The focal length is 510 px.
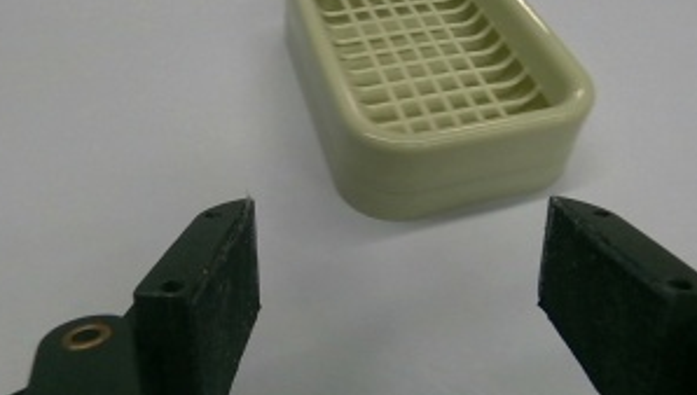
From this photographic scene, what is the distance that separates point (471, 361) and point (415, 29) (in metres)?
0.133

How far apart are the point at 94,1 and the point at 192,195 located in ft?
0.445

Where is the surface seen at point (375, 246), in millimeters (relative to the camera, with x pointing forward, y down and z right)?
(163, 16, 9)

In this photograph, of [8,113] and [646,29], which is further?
[646,29]

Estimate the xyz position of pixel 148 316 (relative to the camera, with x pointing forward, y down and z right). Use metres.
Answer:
(0.069, 0.016, -0.027)

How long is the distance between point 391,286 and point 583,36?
0.519 feet

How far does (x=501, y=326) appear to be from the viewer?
0.481 feet

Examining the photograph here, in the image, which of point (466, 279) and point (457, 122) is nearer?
point (466, 279)

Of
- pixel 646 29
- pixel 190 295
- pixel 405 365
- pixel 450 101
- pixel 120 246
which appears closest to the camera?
pixel 190 295

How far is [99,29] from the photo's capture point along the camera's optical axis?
0.757ft

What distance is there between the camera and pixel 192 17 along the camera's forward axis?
0.237m

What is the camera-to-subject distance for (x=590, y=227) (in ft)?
0.287

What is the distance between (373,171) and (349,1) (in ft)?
0.329

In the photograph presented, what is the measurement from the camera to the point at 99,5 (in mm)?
242

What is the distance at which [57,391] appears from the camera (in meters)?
0.057

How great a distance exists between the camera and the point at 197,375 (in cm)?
7.0

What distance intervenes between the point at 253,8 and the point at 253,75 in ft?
0.162

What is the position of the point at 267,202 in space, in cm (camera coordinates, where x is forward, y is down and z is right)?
(17.3, 0.2, -2.7)

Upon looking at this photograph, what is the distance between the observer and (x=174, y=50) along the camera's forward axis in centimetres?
22.1

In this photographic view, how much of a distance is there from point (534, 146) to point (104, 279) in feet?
0.455

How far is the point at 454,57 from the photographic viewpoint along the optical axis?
0.198 m

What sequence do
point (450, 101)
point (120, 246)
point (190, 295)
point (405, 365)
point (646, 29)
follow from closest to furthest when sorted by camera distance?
point (190, 295), point (405, 365), point (120, 246), point (450, 101), point (646, 29)

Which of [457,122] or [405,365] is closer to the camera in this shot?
[405,365]
